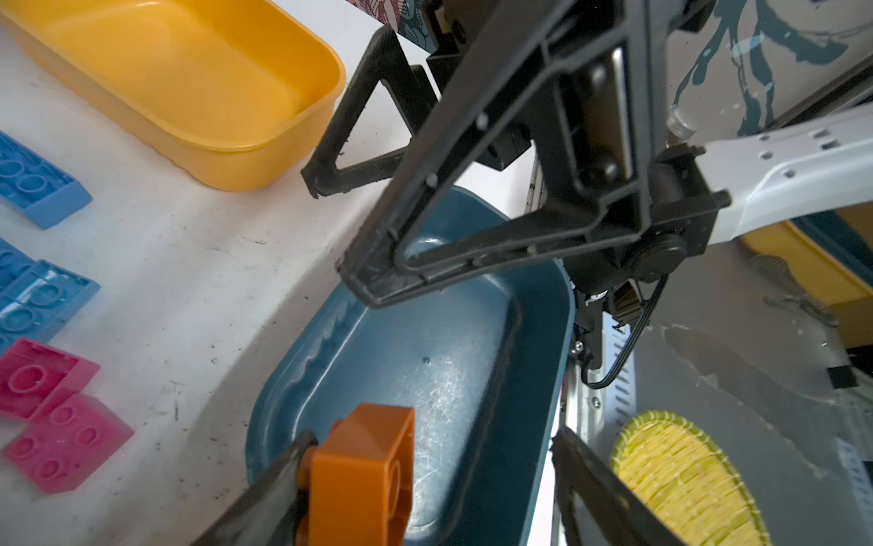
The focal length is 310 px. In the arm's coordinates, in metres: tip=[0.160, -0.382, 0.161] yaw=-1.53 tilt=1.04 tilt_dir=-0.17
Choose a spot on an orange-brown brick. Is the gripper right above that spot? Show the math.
Orange-brown brick: pixel (358, 477)
Spot straight below the gripper: (427, 444)
Error right in the image: about -0.023 m
Error up in the image: about -0.007 m
Image right, in the arm's axes = (cos(yaw), sin(yaw)) = (cos(-1.53), sin(-1.53)) = (0.041, -0.999)
Image up, in the arm's axes = (-sin(yaw), cos(yaw)) = (0.999, 0.041)
Move = error right * image right + error up * image up = -0.023 * (0.041, -0.999) + (-0.007) * (0.999, 0.041) = (-0.008, 0.023) m
Target = tip + move = (0.160, -0.382) + (-0.008, 0.023) = (0.152, -0.359) m
Distance to move = sqrt((-0.008)^2 + 0.023^2) = 0.024 m
Lined up (within 0.02 m)? 0.024 >= 0.02, so no
